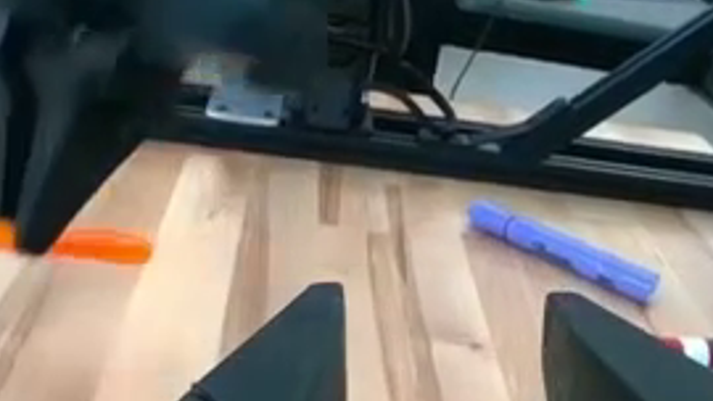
Distance from camera: which is greater, the surface at (413, 133) or the surface at (19, 352)?
A) the surface at (413, 133)
B) the surface at (19, 352)
Answer: A
Could you estimate how far the surface at (418, 114) is from the camera?
A) 126 cm
B) 62 cm
Answer: B
what depth is the surface at (204, 354) at
A) 119 cm
B) 67 cm
C) 37 cm
Answer: C
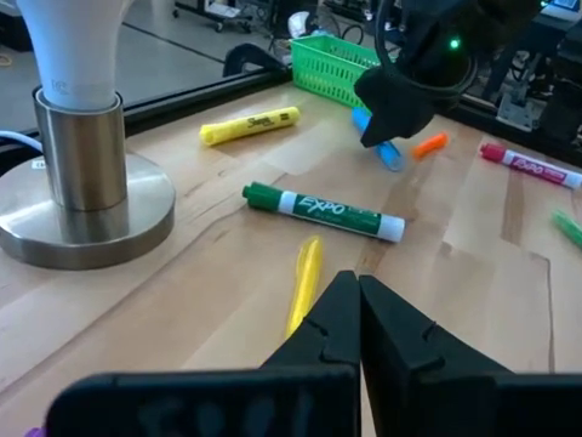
Distance from camera: which is greater, the surface at (530, 278) or the surface at (0, 307)?
A) the surface at (530, 278)
B) the surface at (0, 307)
Answer: A
Could you estimate how far the surface at (11, 205) is from the camera?
A) 40 cm
B) 23 cm
Answer: B
what depth is the surface at (6, 120) at
A) 94 cm
B) 202 cm
Answer: B
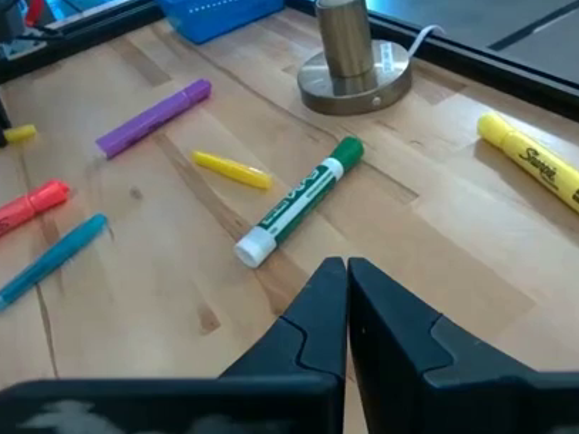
Distance from camera: which is greater, the surface at (566, 141) or the surface at (120, 96)?
A) the surface at (120, 96)
B) the surface at (566, 141)
Answer: A
Could you estimate how far the surface at (440, 110) is from the camera?
A) 56 cm
B) 36 cm
C) 87 cm
Answer: B
what depth is the surface at (97, 140) at
A) 104 cm
B) 40 cm
C) 167 cm
D) 65 cm
Answer: B
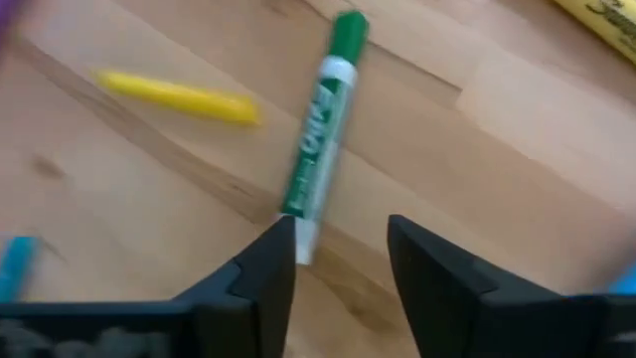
Distance from camera: which is greater, the surface at (584, 224) or the surface at (57, 19)?
A) the surface at (584, 224)
B) the surface at (57, 19)
Answer: B
Could you estimate how far the surface at (47, 66) is from the camera?
A) 18 cm
B) 34 cm
Answer: A
what depth is the surface at (350, 109) at
A) 16 cm
B) 10 cm
Answer: A
